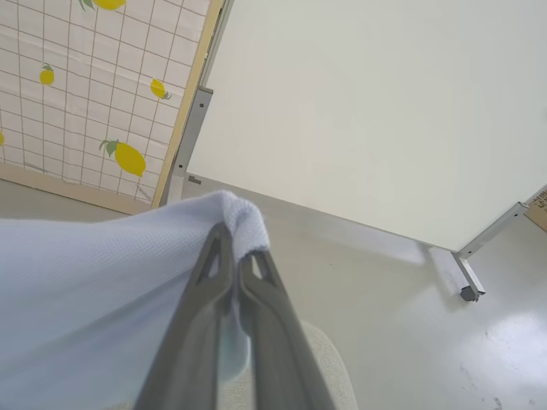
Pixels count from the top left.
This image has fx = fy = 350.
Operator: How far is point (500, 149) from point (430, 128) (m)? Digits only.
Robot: 0.244
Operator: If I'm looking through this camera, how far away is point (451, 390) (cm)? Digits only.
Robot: 111.3
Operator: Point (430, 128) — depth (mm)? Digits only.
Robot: 1056
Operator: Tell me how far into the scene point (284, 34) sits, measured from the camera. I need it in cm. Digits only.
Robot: 84.1
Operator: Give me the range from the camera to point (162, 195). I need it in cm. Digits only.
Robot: 95.7
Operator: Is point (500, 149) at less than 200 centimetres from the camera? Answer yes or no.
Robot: yes
